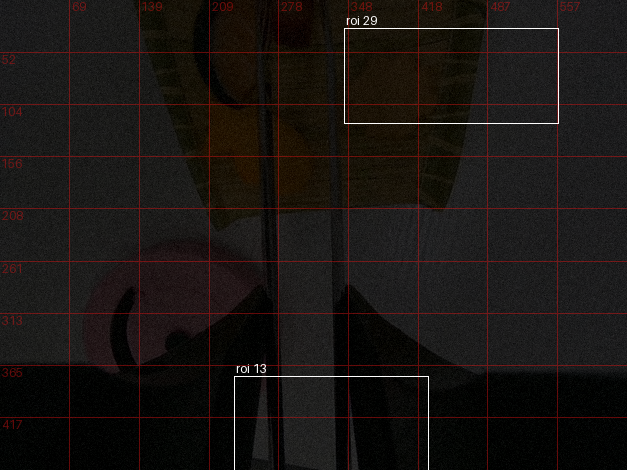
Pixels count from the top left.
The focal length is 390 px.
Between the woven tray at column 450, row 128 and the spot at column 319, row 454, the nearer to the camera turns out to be the woven tray at column 450, row 128.
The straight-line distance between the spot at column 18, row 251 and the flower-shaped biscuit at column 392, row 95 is 0.251 meters.
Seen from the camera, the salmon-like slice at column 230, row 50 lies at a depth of 0.190 meters.
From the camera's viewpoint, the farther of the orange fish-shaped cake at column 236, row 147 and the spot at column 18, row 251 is the spot at column 18, row 251.
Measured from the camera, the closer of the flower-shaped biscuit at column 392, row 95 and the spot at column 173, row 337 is the flower-shaped biscuit at column 392, row 95.
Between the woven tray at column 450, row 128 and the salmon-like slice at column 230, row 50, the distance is 0.116 meters.
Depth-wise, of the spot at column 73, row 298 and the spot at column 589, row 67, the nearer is the spot at column 589, row 67.
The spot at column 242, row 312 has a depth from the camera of 0.110 meters.
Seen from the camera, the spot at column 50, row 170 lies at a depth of 0.233 meters.
